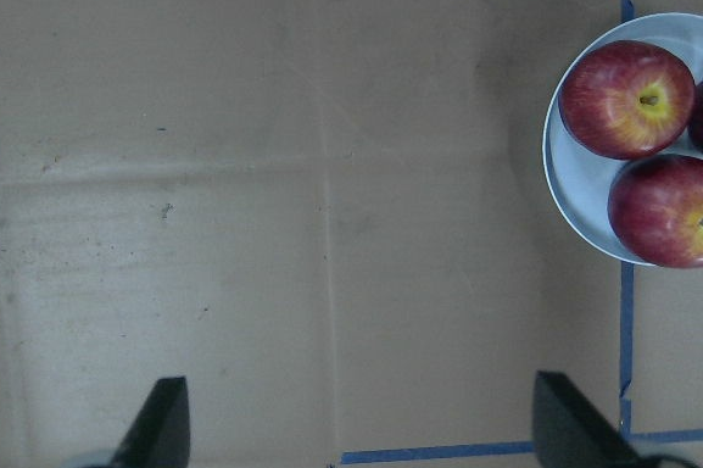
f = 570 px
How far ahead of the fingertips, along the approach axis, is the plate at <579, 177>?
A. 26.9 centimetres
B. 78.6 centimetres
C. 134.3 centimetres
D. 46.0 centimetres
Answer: A
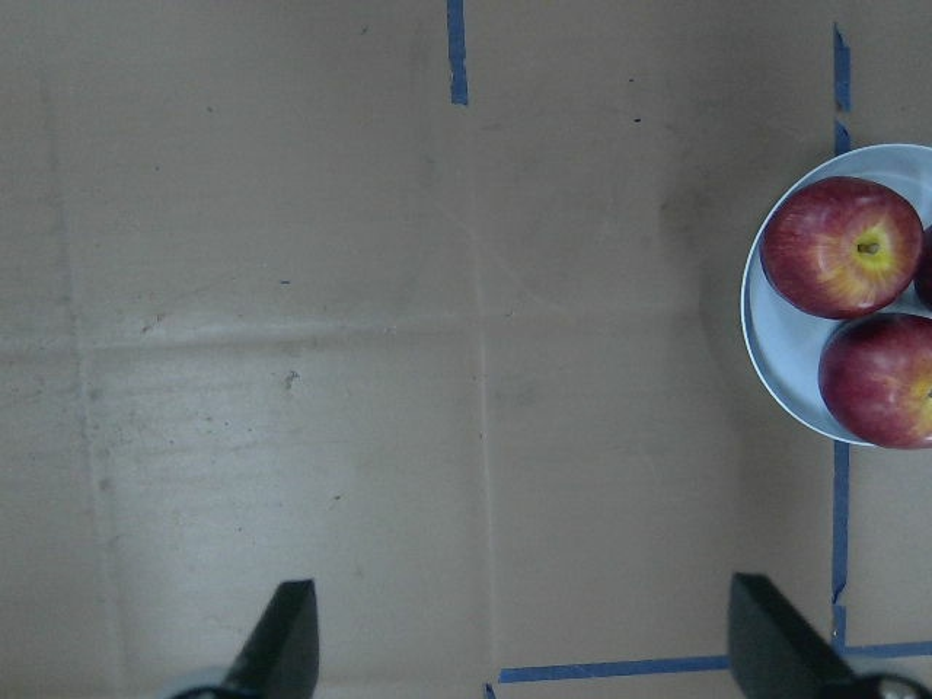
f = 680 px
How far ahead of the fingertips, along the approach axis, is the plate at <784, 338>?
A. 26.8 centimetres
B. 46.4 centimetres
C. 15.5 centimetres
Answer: A
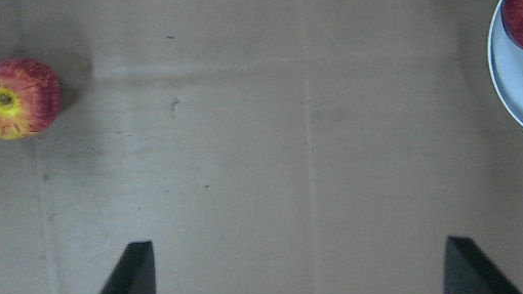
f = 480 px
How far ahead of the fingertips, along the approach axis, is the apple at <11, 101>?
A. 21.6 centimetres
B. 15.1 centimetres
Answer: A
